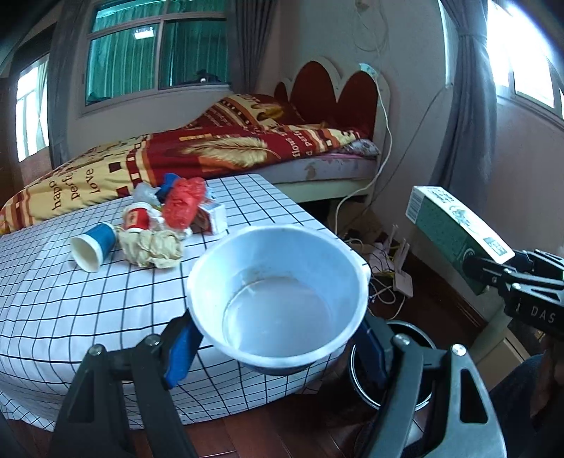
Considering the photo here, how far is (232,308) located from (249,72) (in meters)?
2.271

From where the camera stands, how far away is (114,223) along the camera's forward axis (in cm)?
40.7

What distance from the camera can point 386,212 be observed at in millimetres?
1072

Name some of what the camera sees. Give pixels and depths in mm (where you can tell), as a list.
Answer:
- blue paper cup (102, 241): 273 mm
- bed (212, 148): 671 mm
- small flat carton (213, 218): 355 mm
- wooden floor (282, 430)
- red-and-white cup (136, 218): 310 mm
- red plastic bag (183, 204): 323 mm

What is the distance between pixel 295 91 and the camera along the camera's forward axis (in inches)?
58.69

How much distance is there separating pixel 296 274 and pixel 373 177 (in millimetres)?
1102

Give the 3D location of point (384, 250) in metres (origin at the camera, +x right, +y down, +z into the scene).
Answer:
(0.582, 0.056, 1.048)

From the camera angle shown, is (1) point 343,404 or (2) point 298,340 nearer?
(2) point 298,340

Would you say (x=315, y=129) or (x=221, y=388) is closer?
(x=221, y=388)

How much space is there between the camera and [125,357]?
0.208 ft

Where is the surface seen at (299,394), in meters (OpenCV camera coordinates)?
(0.065, 0.438, 0.493)

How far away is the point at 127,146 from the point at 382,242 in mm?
1502

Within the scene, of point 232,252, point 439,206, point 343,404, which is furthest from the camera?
point 343,404

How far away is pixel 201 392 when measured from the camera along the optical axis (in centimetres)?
26.2

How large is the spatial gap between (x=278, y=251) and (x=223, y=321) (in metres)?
0.054

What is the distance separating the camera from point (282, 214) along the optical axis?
1.452 feet

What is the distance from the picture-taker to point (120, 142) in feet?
3.999

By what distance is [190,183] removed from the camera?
34.6cm
